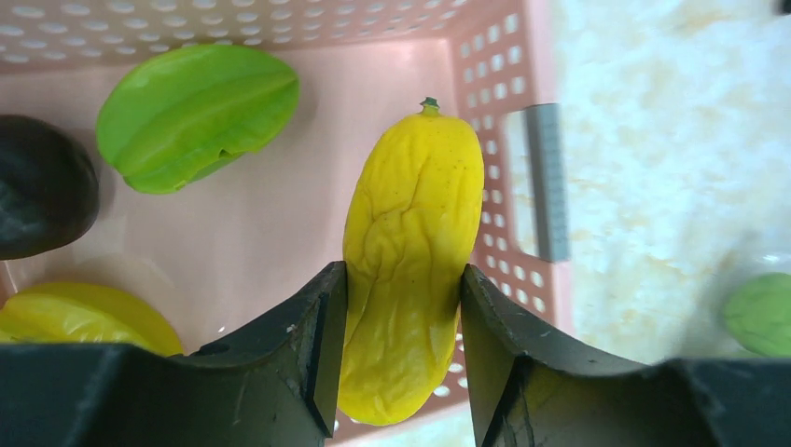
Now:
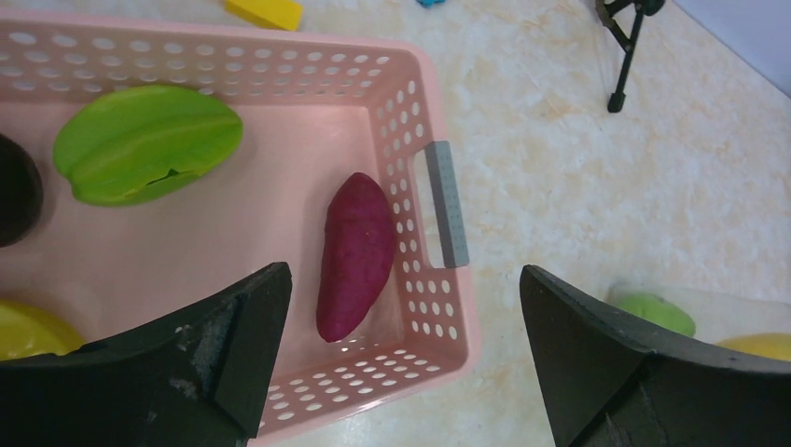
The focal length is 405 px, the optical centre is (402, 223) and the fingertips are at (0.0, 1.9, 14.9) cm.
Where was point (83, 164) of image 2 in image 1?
[128, 156]
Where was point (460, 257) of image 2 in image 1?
[558, 252]
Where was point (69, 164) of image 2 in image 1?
[114, 154]
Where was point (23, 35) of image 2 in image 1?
[28, 9]
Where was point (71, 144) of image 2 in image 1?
[112, 132]
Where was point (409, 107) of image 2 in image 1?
[505, 51]
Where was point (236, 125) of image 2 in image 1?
[291, 84]
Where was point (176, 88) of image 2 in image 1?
[217, 46]
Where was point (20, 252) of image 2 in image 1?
[90, 236]
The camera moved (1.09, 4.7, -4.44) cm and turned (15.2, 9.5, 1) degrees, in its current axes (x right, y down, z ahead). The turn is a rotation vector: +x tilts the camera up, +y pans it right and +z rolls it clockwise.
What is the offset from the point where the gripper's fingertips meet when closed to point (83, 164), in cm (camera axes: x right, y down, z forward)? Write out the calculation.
In image 1: (128, 156)
Lens distortion: small
Without the rotation = (128, 156) rotated by (-15.2, -9.5, -1) degrees = (19, 269)
Disparity in y = 269 - 164 = 105 px
Pixels from centre = 269 - 223 = 46 px
Depth = (focal length * move down - pixels from centre * move ahead) / disparity = (405 * 4.7 - 46 * (-4.44)) / 105 = (1903.5 - (-204.24)) / 105 = 2107.74 / 105 = 20.1 cm
Right of the camera: about -16.1 cm
Down from the camera: about -3.0 cm
From the fingertips = (right, down, depth) - fingertips = (-16.1, -3.0, 20.1) - (0.0, 1.9, 14.9) = (-16.1, -4.9, 5.2) cm
Between the fingers? no
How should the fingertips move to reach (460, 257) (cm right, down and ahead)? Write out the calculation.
In image 1: (558, 252)
Lens distortion: small
Without the rotation = (558, 252) rotated by (-15.2, -9.5, -1) degrees = (492, 358)
Disparity in y = 358 - 257 = 101 px
Pixels from centre = 358 - 223 = 135 px
Depth = (focal length * move down - pixels from centre * move ahead) / disparity = (405 * 4.7 - 135 * (-4.44)) / 101 = (1903.5 - (-599.4)) / 101 = 2502.9 / 101 = 24.8 cm
Right of the camera = (x - centre x) * depth / focal length = (460 - 402) * 24.8 / 405 = 3.6 cm
Down from the camera = (y - centre y) * depth / focal length = (257 - 223) * 24.8 / 405 = 2.1 cm
From the fingertips = (right, down, depth) - fingertips = (3.6, 2.1, 24.8) - (0.0, 1.9, 14.9) = (3.6, 0.2, 9.9) cm
Between the fingers? no
